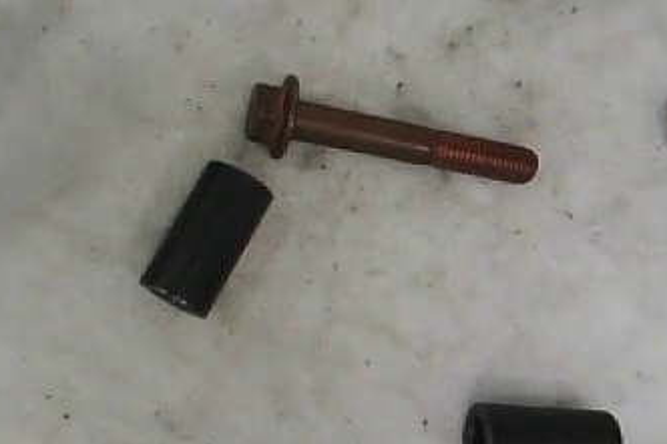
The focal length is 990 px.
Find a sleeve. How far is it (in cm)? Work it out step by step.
Pixel: (205, 238)
Edge pixels: (169, 304), (244, 171)
Apparent span = √((244 − 169)² + (304 − 171)²) = 153 px
Physical span ≈ 3.5 cm
Depth = focal length × physical span ÷ apparent span = 990 × 3.5 ÷ 153 = 22.6 cm
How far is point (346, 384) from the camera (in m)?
0.240
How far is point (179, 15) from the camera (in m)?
0.242
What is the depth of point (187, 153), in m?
0.239
